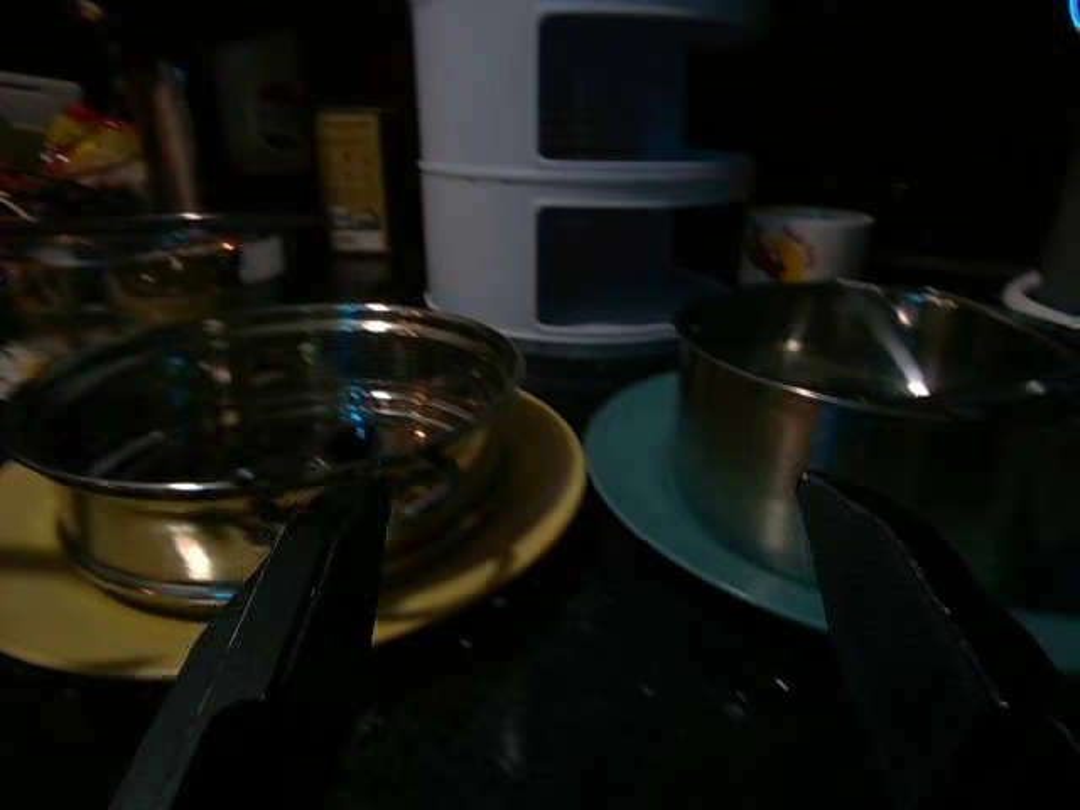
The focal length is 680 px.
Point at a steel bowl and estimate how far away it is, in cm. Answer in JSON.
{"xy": [186, 437], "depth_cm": 27.7}
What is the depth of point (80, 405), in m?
0.244
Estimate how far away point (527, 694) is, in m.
0.187
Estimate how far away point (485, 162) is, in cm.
40.8
